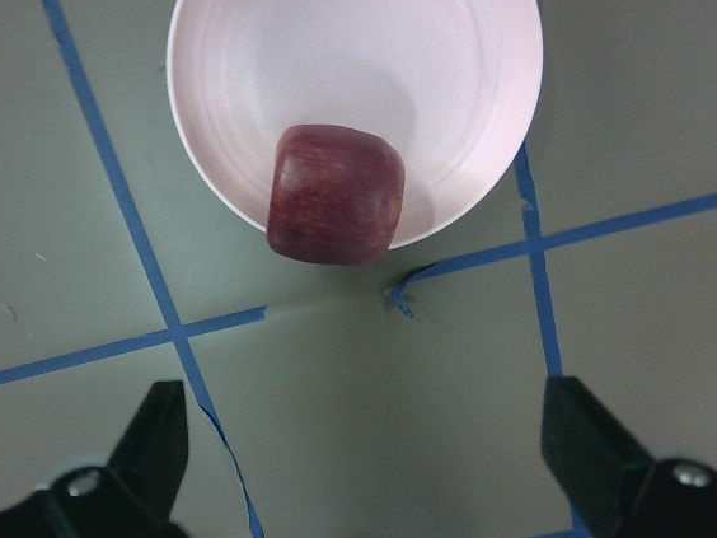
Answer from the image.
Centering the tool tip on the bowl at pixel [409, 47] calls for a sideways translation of three centimetres to the right.
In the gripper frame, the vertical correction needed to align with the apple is four centimetres up.
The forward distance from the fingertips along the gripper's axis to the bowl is twenty centimetres.
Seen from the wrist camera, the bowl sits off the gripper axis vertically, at eleven centimetres up.
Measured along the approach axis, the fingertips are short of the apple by fourteen centimetres.
